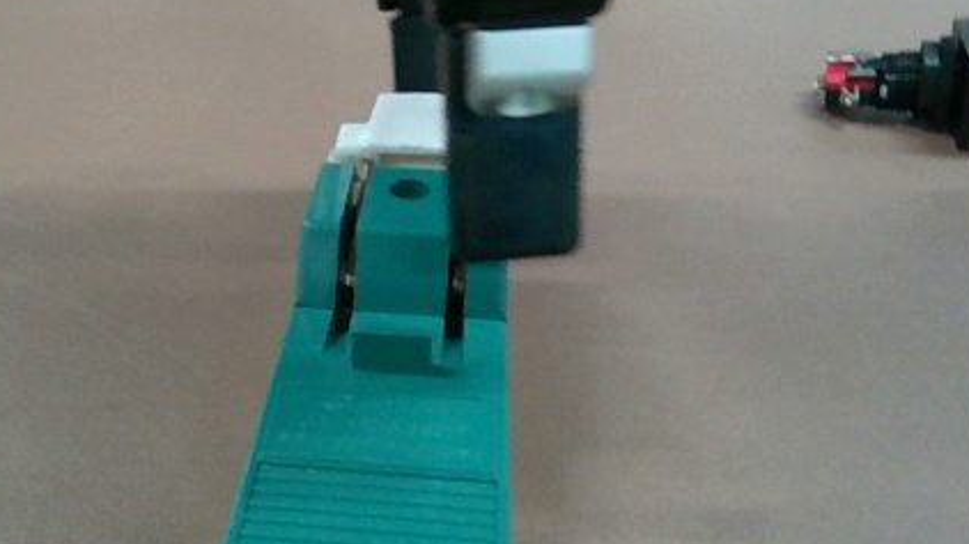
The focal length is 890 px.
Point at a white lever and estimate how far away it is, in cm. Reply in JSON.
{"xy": [389, 129], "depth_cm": 20.6}
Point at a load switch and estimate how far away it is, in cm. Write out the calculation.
Pixel: (380, 478)
Opposite edges: (264, 409), (509, 419)
Apparent size = sqrt((509 - 264)^2 + (419 - 409)^2) = 245 px
Physical size: about 4.2 cm
Distance from the camera = focal length * physical size / apparent size = 890 * 4.2 / 245 = 15.3 cm
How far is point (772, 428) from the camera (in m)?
0.196
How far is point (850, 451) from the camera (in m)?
0.190
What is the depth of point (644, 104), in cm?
34.4
